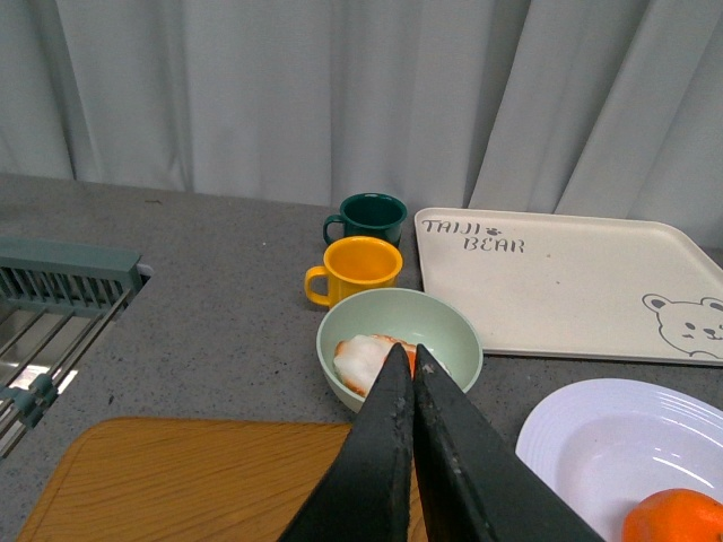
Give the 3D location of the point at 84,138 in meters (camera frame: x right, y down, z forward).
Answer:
(-0.407, -0.205, 0.657)

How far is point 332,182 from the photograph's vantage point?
2.112 feet

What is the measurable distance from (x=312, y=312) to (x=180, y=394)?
0.15 meters

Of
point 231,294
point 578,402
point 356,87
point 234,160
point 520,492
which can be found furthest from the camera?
point 234,160

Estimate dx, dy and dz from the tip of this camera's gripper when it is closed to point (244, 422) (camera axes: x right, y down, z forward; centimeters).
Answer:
(-10.1, 9.4, 24.7)

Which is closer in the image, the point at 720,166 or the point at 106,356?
the point at 106,356

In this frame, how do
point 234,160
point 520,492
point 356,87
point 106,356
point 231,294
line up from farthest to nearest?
point 234,160 > point 356,87 > point 231,294 > point 106,356 > point 520,492

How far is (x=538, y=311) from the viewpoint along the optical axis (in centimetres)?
49.4

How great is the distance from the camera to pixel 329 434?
344 millimetres

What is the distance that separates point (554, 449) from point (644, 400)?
0.10 m

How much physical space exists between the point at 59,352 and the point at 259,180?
0.33 m

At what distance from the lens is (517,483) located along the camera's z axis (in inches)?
2.45

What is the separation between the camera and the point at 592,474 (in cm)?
33.7

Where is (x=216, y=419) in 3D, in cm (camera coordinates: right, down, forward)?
(-11.3, 11.1, 35.0)

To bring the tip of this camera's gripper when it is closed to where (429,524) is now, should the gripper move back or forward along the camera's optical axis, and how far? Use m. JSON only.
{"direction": "back", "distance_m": 0.020}

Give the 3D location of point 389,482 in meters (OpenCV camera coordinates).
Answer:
(0.004, 0.028, 0.062)

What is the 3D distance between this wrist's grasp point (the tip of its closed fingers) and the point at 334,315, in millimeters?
294

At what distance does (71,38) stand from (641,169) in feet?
2.40

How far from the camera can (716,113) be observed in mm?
535

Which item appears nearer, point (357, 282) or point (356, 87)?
point (357, 282)

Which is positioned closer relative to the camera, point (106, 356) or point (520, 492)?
point (520, 492)

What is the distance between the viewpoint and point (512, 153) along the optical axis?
1.910 feet

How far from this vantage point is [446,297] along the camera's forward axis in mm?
503

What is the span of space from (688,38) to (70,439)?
2.320 ft

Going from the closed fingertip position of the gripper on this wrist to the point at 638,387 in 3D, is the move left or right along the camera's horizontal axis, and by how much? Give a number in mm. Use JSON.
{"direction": "right", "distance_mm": 222}

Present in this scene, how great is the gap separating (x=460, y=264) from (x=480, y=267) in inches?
0.99

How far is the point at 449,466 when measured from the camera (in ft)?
0.23
